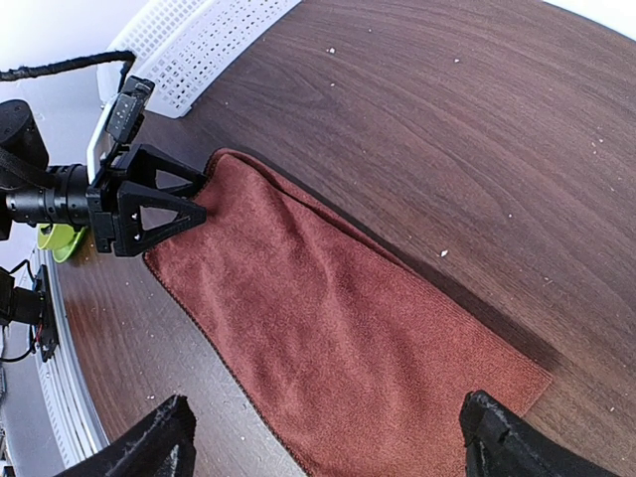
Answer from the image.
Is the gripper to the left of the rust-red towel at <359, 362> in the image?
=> Yes.
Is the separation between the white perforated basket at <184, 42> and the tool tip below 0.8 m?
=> Yes.
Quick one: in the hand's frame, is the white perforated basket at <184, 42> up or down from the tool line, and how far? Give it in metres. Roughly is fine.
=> Up by 0.16 m.
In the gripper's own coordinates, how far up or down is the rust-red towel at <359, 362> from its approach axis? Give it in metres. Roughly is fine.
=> Down by 0.07 m.
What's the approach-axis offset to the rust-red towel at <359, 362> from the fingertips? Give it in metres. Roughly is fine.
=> Around 0.09 m.
